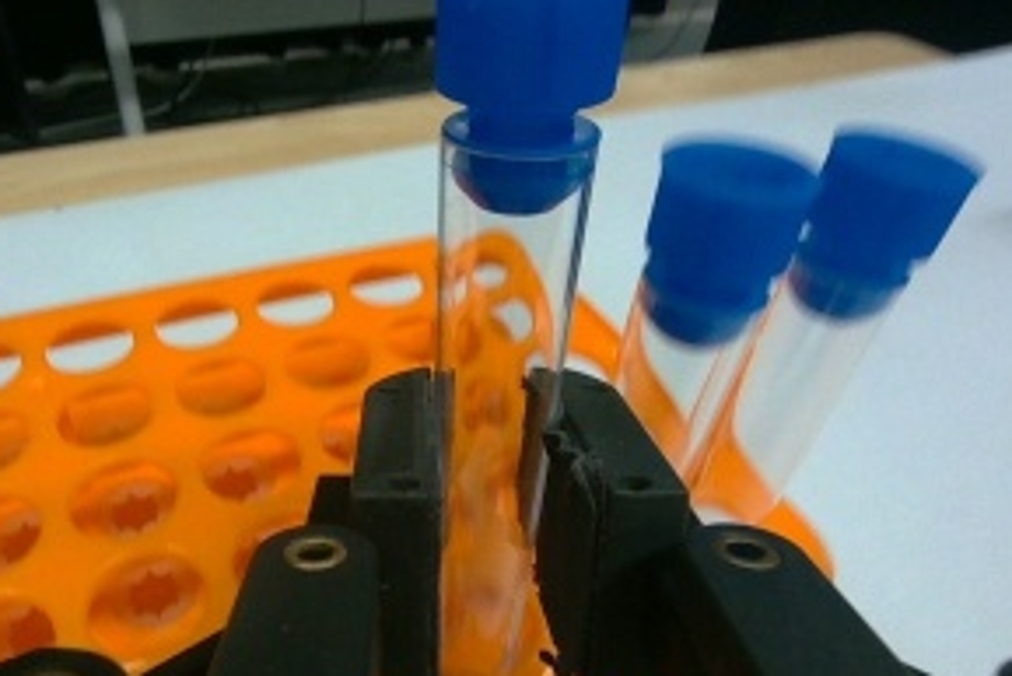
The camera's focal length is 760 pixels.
If you cut out the blue cap seen at (737, 190) and the blue-capped test tube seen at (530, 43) and pasted them in a row reversing their left-to-right order, which would be leftmost, the blue-capped test tube or the blue cap seen at (737, 190)?
The blue cap

Which direction, as seen by the camera, would carry the blue cap seen at (737, 190) toward the blue-capped test tube rather than away from it: right or left?
Left

